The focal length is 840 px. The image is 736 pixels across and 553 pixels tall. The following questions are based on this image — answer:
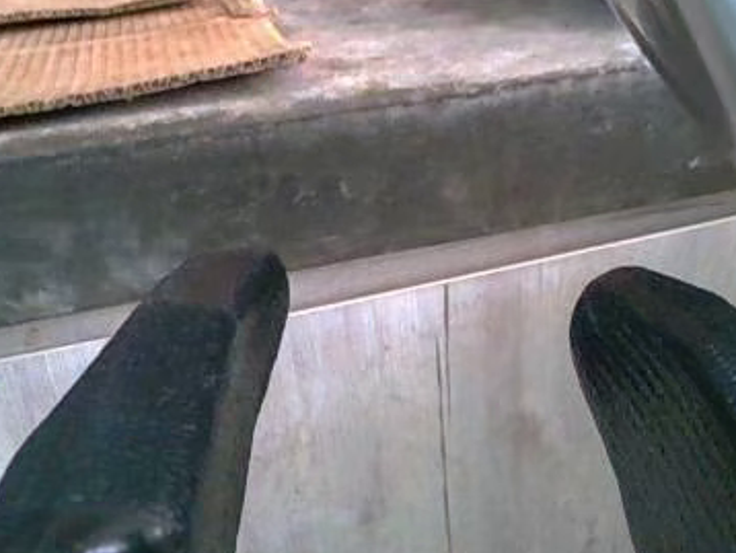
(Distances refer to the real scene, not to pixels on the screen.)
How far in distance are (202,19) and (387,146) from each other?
194mm

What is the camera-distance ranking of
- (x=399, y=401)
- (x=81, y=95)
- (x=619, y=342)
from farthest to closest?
(x=399, y=401)
(x=81, y=95)
(x=619, y=342)

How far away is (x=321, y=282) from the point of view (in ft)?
1.246

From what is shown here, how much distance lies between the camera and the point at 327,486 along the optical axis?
17.08 inches

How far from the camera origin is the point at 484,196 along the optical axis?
379 millimetres

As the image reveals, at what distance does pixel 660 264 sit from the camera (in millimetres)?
425

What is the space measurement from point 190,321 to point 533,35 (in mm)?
382

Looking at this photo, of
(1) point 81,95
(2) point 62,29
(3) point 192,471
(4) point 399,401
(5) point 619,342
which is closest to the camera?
(3) point 192,471

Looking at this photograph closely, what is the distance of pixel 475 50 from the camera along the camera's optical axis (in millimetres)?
406

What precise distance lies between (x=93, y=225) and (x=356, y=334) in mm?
129

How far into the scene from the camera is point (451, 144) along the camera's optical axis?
1.190 ft

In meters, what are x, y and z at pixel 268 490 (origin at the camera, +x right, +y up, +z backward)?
(-0.049, -0.104, -0.425)

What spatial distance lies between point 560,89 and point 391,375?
6.16 inches

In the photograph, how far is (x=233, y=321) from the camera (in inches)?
3.15

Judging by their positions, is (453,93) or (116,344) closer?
(116,344)

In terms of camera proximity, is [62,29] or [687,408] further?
[62,29]

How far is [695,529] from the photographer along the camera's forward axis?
7.3 centimetres

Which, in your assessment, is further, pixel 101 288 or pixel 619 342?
pixel 101 288

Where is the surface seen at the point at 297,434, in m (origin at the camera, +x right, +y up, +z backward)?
(-0.034, -0.075, -0.413)

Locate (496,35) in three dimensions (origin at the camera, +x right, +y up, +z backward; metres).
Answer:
(0.067, 0.126, -0.430)

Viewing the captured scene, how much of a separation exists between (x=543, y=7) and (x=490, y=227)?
0.173m

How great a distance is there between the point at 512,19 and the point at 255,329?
1.357ft

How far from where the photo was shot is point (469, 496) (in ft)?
1.519
